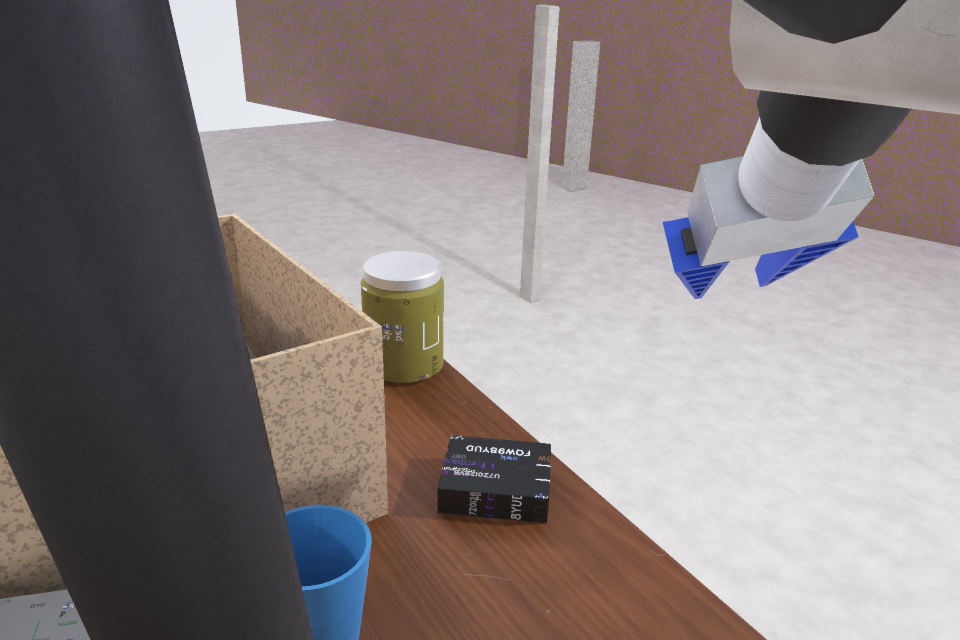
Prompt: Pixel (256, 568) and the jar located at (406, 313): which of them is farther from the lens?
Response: the jar located at (406, 313)

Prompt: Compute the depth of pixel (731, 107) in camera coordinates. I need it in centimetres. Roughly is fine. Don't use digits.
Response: three hundred sixty-four centimetres

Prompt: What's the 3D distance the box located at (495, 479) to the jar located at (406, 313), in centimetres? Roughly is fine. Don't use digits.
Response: twenty-one centimetres

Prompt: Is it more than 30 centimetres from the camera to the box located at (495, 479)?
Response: yes

